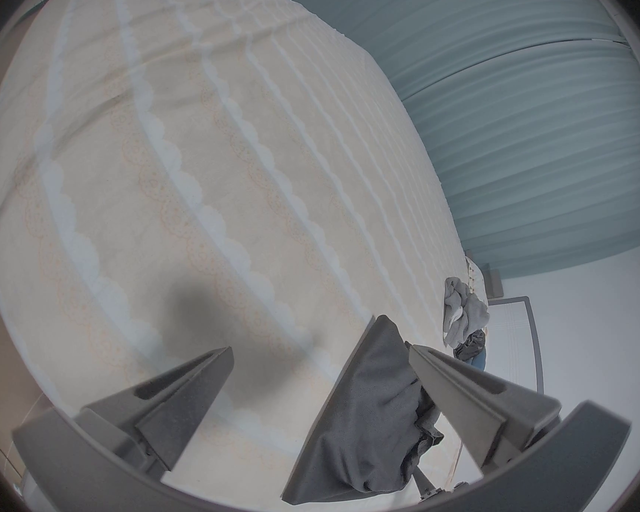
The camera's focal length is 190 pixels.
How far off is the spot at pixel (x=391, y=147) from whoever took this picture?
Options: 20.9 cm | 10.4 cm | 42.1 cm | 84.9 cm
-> 42.1 cm
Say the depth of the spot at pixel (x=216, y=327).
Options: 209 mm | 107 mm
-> 107 mm
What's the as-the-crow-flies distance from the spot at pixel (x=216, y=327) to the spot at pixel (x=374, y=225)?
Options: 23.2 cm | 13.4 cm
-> 23.2 cm
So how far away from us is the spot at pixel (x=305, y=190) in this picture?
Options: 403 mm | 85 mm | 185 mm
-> 185 mm
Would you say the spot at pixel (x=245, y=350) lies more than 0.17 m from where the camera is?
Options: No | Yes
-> No
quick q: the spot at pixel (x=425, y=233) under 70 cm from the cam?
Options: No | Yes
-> Yes
